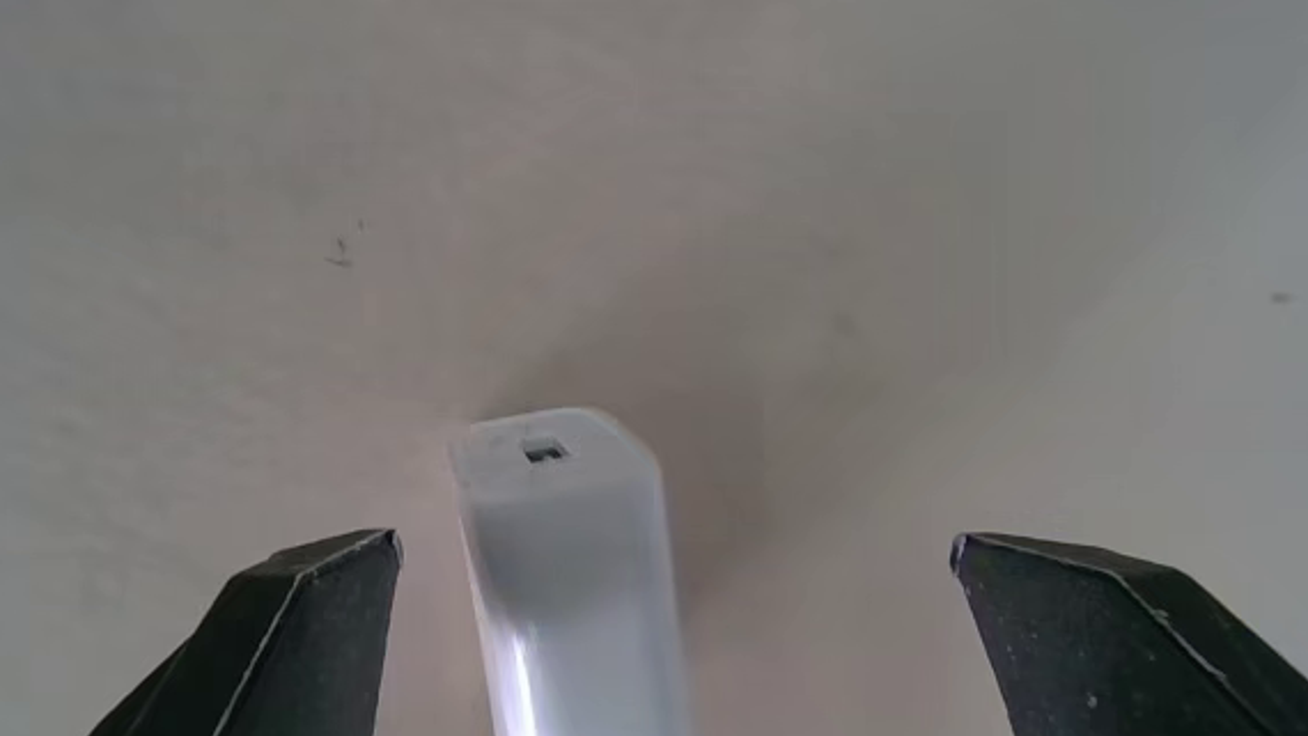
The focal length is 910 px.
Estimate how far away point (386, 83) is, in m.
0.117
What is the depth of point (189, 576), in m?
0.124
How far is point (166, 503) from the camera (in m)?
0.121
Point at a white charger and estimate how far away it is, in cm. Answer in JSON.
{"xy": [570, 622], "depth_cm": 10.4}
